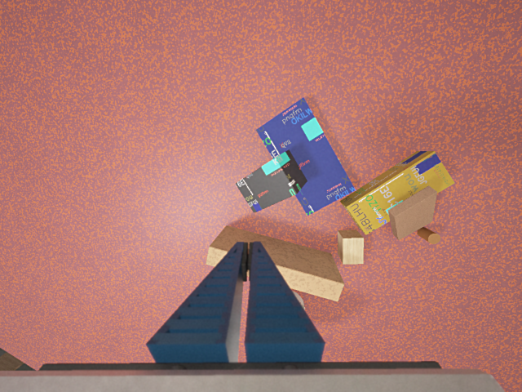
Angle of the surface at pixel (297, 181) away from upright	25°
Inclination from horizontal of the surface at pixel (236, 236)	90°
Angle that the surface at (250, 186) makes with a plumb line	65°
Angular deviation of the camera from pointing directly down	14°
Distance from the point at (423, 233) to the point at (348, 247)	10.2 cm
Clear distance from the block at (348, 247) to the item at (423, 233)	8.1 cm
